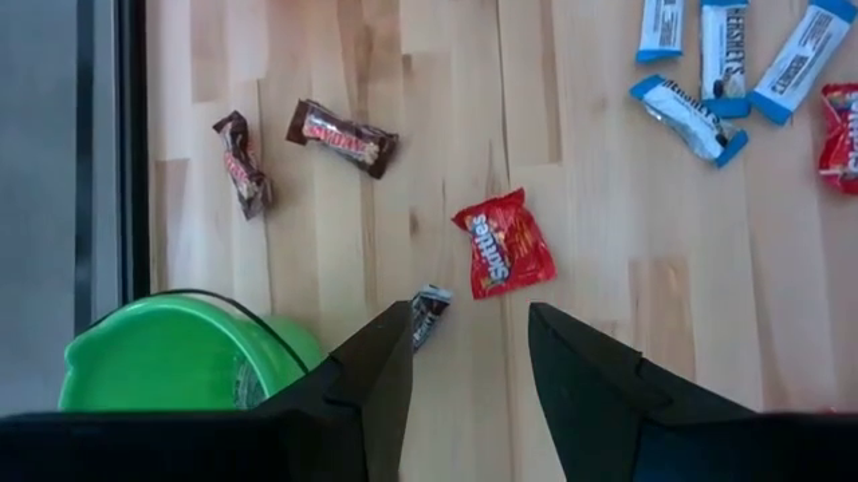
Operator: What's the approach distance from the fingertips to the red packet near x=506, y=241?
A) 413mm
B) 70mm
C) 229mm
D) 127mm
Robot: C) 229mm
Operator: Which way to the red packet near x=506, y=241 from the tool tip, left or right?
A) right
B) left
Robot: A) right
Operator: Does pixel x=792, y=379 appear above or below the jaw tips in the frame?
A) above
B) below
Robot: B) below
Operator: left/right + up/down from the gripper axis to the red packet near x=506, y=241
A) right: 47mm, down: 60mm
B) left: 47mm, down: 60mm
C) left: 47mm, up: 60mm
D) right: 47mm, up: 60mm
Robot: A) right: 47mm, down: 60mm
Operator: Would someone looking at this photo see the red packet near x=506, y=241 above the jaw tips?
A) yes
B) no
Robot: A) yes
